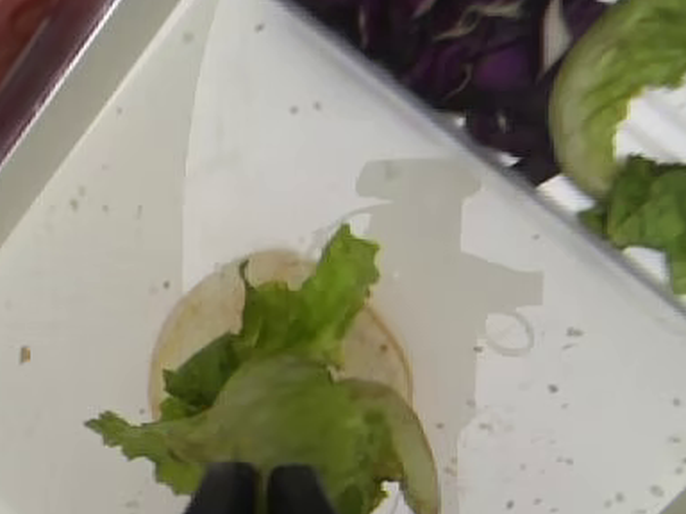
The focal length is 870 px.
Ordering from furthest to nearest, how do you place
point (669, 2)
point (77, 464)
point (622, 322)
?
point (77, 464) > point (622, 322) > point (669, 2)

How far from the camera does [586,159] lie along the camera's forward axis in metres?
0.28

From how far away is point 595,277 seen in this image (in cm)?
29.6

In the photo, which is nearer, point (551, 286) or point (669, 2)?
point (669, 2)

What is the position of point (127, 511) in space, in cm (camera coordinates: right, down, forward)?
(-8.0, 9.5, 31.8)

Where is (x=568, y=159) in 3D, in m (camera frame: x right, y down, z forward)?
(0.070, -0.030, 0.282)

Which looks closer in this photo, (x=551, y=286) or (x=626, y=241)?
(x=626, y=241)

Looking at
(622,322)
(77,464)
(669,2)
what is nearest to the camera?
(669,2)

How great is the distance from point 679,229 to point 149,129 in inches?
6.92

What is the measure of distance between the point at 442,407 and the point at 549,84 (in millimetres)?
112

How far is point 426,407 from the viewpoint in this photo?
0.999 feet

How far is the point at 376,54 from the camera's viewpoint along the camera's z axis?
0.896 feet

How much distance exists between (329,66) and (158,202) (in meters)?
0.08

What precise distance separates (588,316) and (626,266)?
20 mm

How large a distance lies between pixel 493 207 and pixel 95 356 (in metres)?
0.15

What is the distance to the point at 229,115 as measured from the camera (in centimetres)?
30.3

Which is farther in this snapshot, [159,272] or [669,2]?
[159,272]

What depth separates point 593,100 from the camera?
281mm

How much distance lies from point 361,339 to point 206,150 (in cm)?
8.6

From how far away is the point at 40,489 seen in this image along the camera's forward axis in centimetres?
32.1

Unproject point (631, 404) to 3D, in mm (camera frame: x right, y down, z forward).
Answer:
(95, 49, 299)

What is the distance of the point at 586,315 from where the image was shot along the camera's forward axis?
29.8cm

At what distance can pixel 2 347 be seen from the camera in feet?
1.04
